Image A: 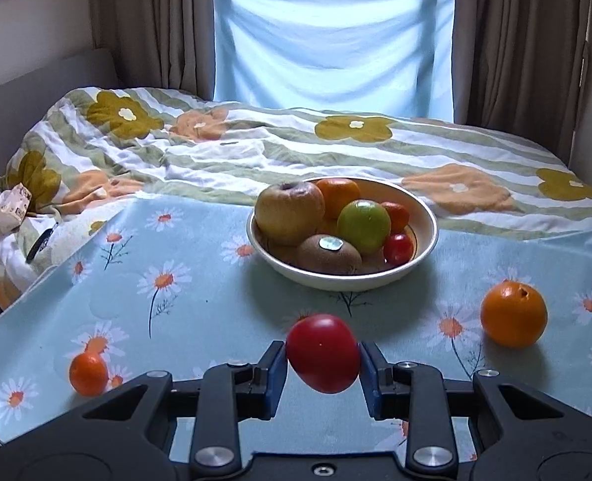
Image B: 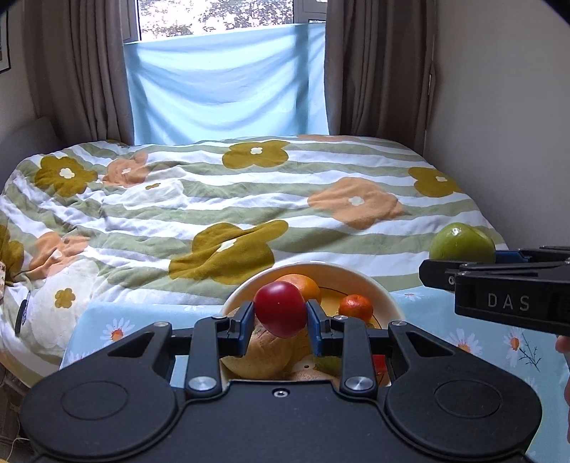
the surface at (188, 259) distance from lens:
634 millimeters.
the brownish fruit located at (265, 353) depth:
209 millimeters.
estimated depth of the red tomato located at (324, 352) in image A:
134 millimeters.
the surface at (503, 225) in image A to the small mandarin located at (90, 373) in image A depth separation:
481 millimeters.
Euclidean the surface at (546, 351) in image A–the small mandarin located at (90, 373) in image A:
389 millimeters.
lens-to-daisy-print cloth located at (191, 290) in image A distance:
362 millimeters.
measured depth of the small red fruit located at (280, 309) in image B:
138 millimeters.
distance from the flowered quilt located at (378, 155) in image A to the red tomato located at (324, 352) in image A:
983 millimeters.
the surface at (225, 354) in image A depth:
294 millimeters.
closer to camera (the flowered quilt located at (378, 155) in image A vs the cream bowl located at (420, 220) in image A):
The cream bowl.
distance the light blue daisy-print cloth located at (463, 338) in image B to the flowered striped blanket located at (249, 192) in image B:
723 millimeters.
